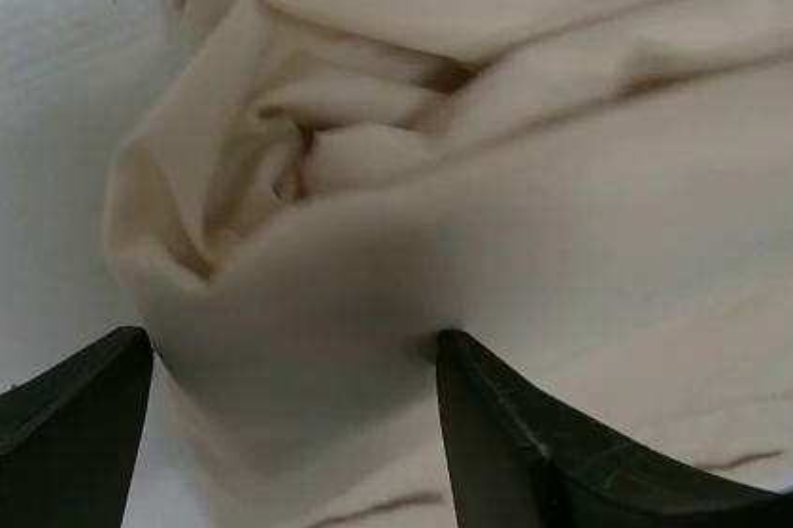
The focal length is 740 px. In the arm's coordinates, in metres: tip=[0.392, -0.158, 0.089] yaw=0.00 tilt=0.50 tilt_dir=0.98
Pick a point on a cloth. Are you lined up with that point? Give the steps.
Cloth: at (571, 95)
Spot straight below the gripper: (280, 327)
Error right in the image ≈ 0.068 m
Error up in the image ≈ 0.043 m
Image right, in the arm's axes = (cos(yaw), sin(yaw)) = (cos(0.00), sin(0.00)) = (1.000, 0.000)
Image up, in the arm's axes = (-sin(yaw), cos(yaw)) = (0.000, 1.000)
Move = error right × image right + error up × image up = 0.068 × (1.000, 0.000) + 0.043 × (0.000, 1.000) = (0.068, 0.043) m
Goal = tip + move = (0.392, -0.158) + (0.068, 0.043) = (0.460, -0.115) m
Distance to move = √(0.068² + 0.043²) = 0.080 m
Lined up (within 0.02 m)? 0.080 ≥ 0.02, so no
